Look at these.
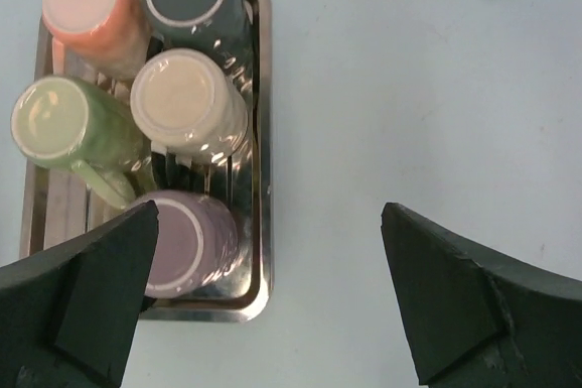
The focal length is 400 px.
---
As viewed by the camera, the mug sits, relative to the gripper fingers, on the left.
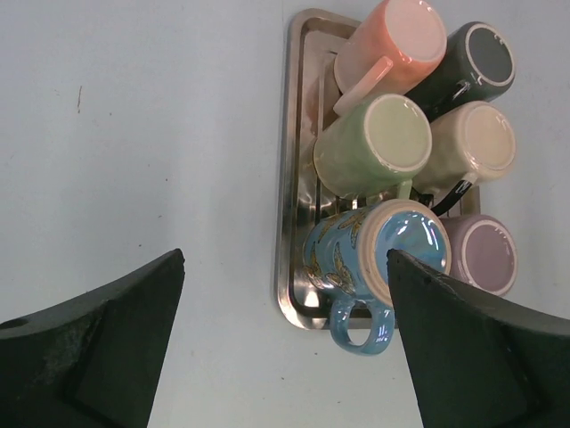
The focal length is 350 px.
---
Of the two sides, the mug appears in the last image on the right.
